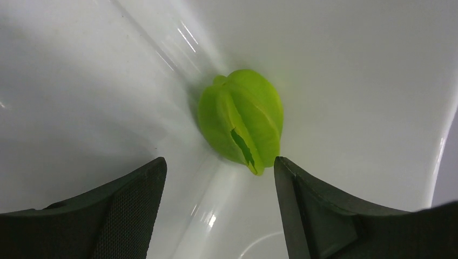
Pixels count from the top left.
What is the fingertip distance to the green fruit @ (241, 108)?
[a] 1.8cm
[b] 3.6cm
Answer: [b] 3.6cm
